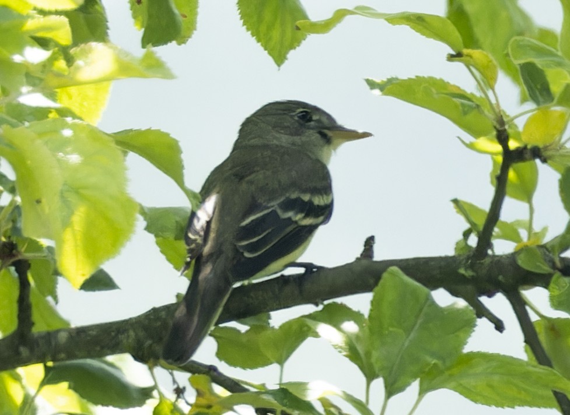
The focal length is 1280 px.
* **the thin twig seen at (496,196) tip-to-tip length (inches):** 2.3
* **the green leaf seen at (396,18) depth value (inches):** 18.6
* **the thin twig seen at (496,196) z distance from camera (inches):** 20.7
